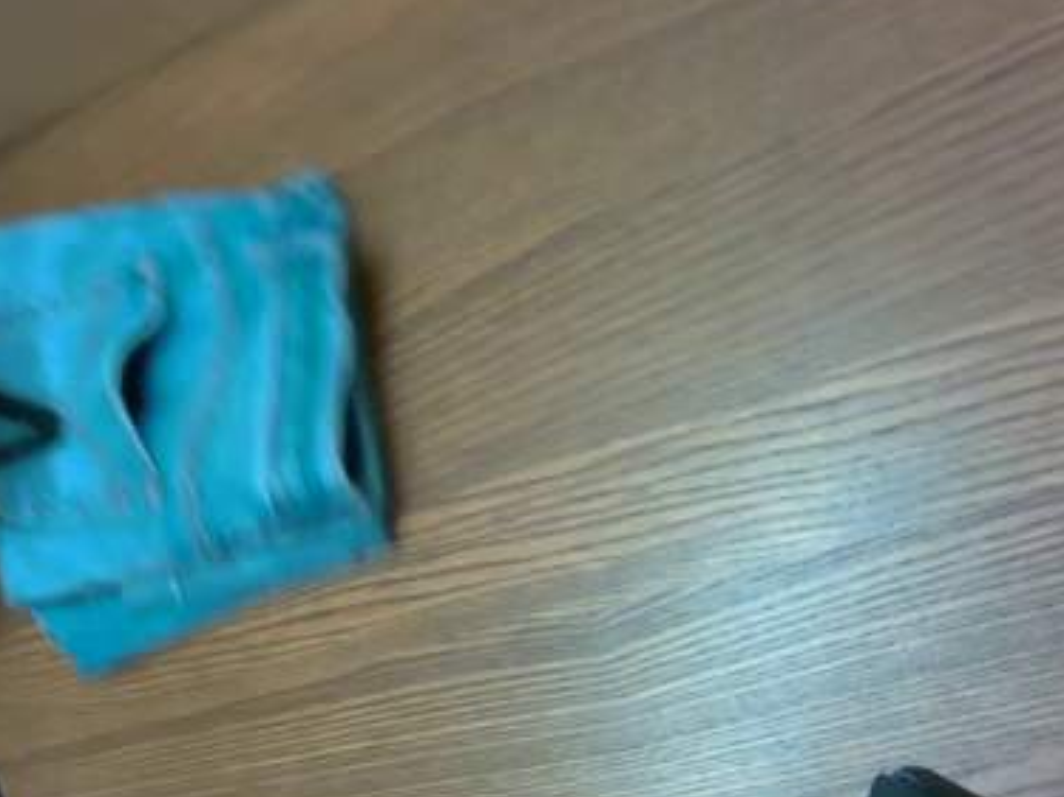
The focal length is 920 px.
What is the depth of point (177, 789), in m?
0.48
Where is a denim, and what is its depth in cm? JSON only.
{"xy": [146, 313], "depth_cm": 46.5}
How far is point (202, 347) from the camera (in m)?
0.46
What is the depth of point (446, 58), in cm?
52.8
